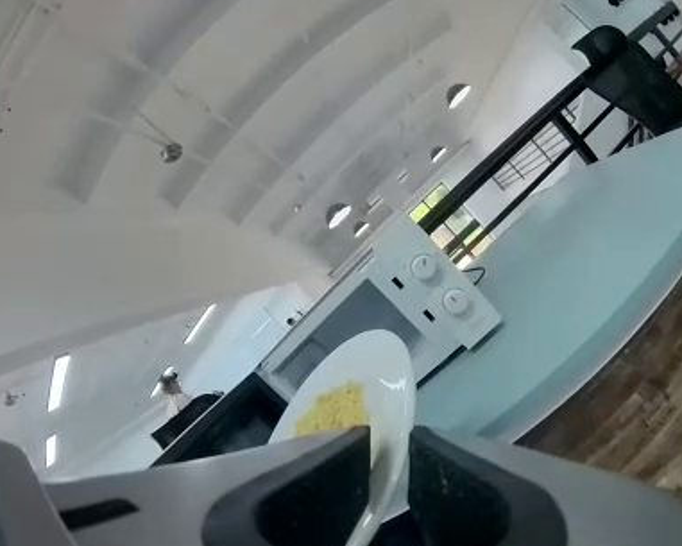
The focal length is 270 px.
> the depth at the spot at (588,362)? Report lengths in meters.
0.218
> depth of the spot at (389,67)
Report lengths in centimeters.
393.4
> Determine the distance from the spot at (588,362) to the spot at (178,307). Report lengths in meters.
3.239
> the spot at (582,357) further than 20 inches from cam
No
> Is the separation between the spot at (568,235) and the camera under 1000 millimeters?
Yes
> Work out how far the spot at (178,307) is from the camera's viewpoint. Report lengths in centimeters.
273.5
